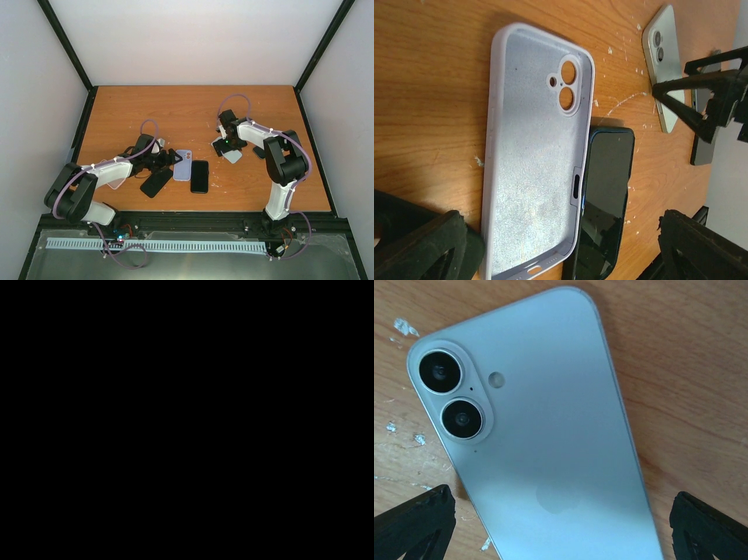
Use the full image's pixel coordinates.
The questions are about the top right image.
<question>Is the target, the black phone @ [605, 198], left or right of where the fingers are? Use a full sentence.</question>
<answer>Compared with the jaws, the black phone @ [605, 198] is off to the right.</answer>
<question>Is the target, the lilac phone case @ [534, 157], left or right of where the fingers are? Use a full sentence.</question>
<answer>Compared with the jaws, the lilac phone case @ [534, 157] is off to the left.</answer>
<question>Distance the end effector must still advance to draw level with the black phone @ [605, 198]? Use a full sentence.</question>
<answer>The remaining forward travel before the fingers are even with the black phone @ [605, 198] is 0.090 metres.</answer>
<question>What distance is the lilac phone case @ [534, 157] from the camera at? Use a full sentence.</question>
<answer>The camera sees the lilac phone case @ [534, 157] at a depth of 0.145 metres.</answer>
